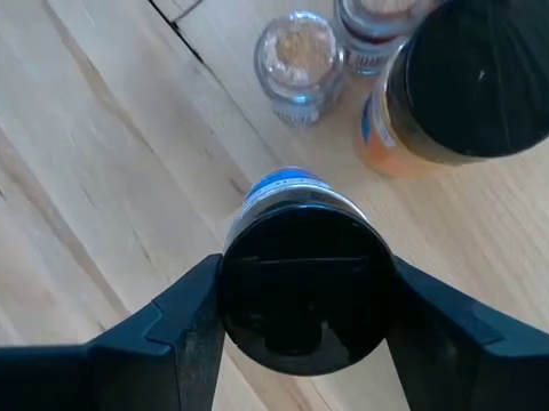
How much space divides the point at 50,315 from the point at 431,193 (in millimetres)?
286

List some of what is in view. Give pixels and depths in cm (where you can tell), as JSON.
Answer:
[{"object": "black lid", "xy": [490, 80], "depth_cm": 9.5}, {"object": "clear jar", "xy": [297, 51]}]

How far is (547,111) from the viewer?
9.4cm

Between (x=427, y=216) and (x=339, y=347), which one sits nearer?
(x=339, y=347)

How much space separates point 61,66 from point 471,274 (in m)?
0.31

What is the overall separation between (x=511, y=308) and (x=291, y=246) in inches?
7.03

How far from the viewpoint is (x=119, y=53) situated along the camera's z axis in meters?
0.27

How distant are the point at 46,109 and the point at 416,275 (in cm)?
29.2

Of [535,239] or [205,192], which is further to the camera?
[205,192]

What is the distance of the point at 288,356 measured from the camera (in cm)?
9.1

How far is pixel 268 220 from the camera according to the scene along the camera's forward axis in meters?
0.09

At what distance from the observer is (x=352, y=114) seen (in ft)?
0.68

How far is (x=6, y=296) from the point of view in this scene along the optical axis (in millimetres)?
285

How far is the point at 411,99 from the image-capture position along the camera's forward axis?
0.320ft

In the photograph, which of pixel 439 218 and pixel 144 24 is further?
pixel 144 24

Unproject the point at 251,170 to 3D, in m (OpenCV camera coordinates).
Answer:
(-0.016, -0.025, 0.261)

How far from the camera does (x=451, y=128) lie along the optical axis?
0.318ft

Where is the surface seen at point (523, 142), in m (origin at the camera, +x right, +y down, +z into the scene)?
(0.064, -0.016, 0.096)
